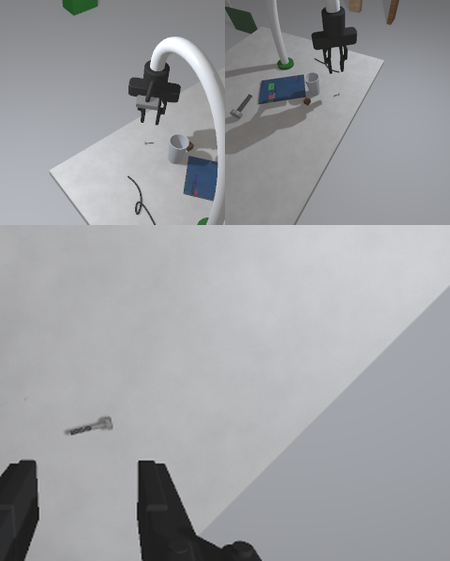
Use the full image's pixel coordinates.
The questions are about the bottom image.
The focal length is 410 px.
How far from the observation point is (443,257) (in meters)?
0.322

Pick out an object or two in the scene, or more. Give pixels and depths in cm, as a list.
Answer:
- bolt [93, 426]: 27.5 cm

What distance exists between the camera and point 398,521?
1.190 metres

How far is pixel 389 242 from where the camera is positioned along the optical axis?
310 millimetres

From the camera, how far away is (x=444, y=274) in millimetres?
325

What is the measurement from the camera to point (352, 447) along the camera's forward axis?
3.655ft

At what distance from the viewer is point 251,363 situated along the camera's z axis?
303 mm
